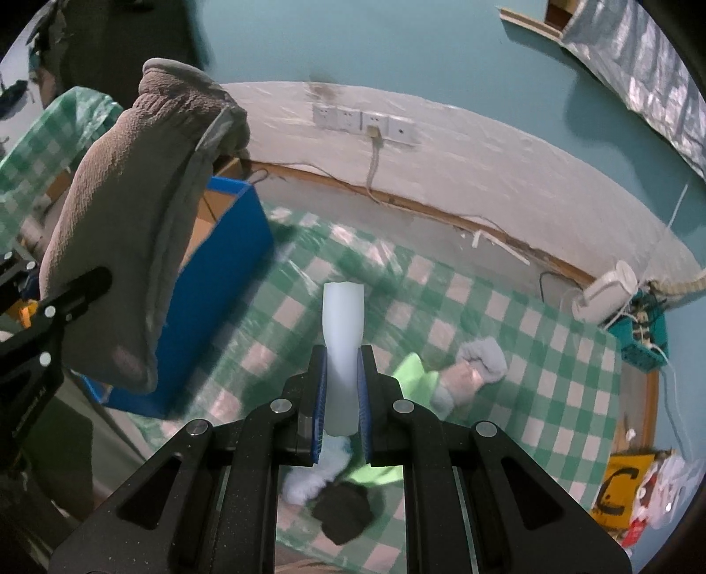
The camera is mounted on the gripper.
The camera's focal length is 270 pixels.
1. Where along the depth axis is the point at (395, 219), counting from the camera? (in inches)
about 35.8 in
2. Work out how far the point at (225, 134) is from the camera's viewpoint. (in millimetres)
about 123 mm
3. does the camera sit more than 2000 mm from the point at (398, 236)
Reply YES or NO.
NO
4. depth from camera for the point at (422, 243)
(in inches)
about 33.7 in
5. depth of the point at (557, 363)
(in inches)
about 11.1 in
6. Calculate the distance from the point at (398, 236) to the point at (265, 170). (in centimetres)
about 64.1 cm
